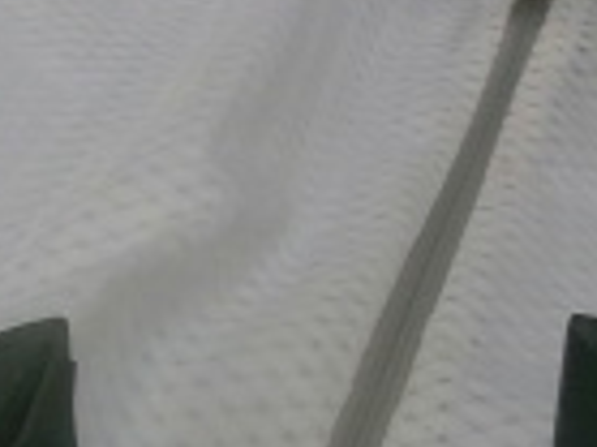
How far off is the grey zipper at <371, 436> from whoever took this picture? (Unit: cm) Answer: 18.2 centimetres
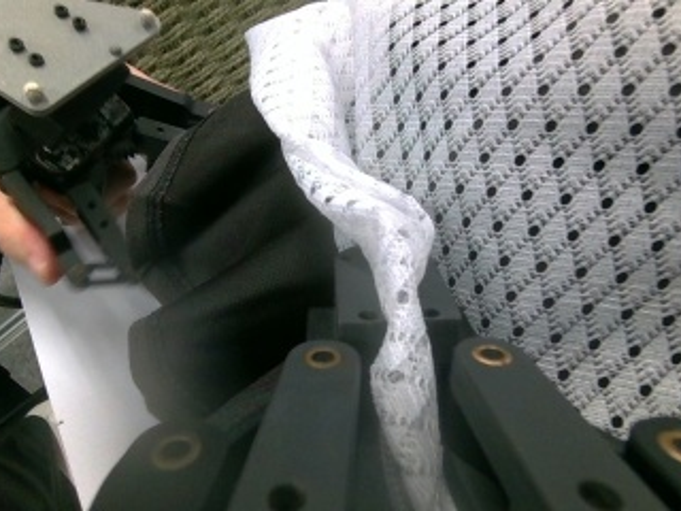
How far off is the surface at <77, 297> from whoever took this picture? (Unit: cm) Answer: 27.2 centimetres
